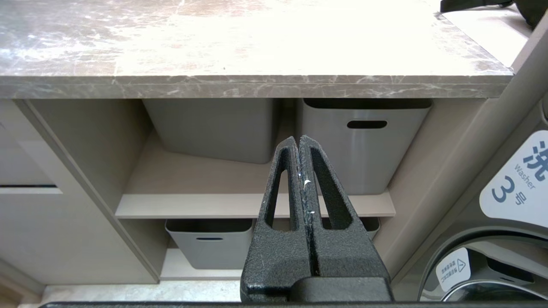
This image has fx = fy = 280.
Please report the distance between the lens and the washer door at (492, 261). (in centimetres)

42.0cm

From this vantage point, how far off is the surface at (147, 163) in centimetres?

81.9cm

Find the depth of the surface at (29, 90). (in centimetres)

37.7cm

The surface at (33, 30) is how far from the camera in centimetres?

46.2cm

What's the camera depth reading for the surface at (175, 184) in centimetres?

76.9cm

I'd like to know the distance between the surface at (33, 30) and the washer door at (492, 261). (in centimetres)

82.7cm

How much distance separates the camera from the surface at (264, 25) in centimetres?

48.3cm

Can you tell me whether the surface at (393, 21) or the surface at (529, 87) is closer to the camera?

the surface at (529, 87)

